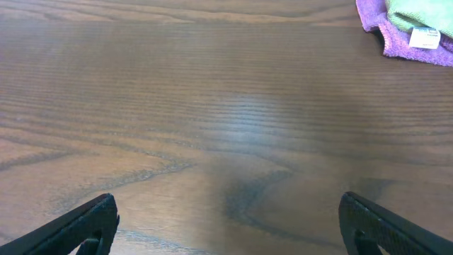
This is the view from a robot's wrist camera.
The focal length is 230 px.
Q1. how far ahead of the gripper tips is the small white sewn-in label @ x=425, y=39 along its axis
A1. Close to 15.8 cm.

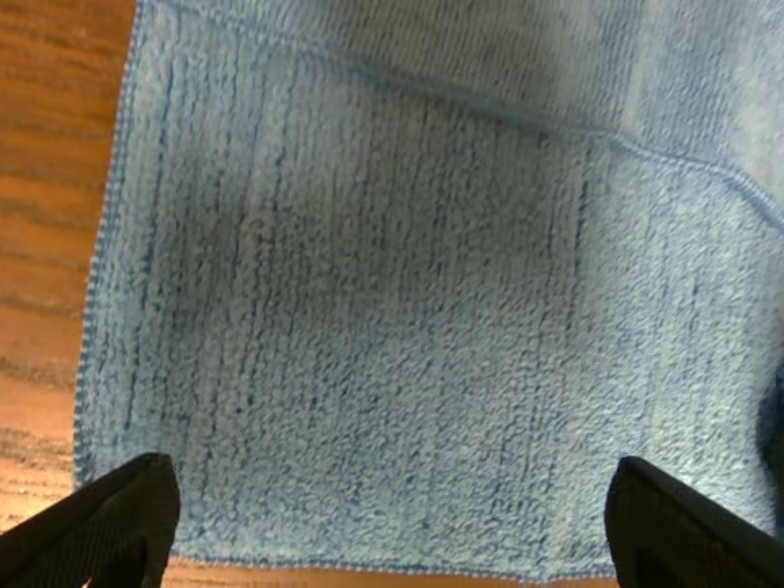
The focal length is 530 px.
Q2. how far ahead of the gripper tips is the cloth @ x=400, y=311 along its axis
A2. Close to 6.4 cm.

